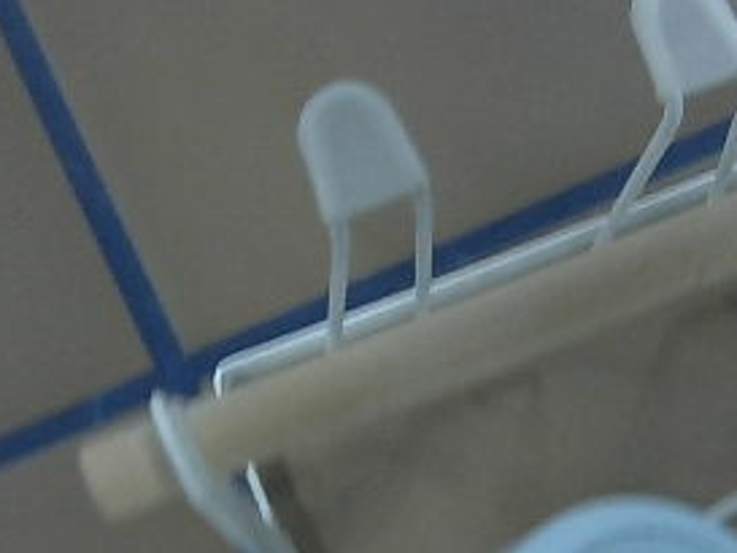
viewer distance to point (446, 74)	41.7 cm.
farther from viewpoint point (198, 20) vs point (427, 478)	Point (198, 20).
point (449, 200) ↔ point (427, 478) distance	9.0 cm.
